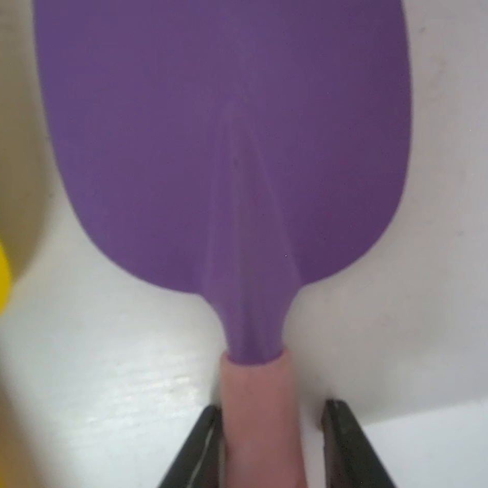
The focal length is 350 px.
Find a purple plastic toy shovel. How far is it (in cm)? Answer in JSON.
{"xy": [222, 32], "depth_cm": 7.3}
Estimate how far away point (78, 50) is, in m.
0.07
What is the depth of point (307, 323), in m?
0.09
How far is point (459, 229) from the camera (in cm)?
8.6
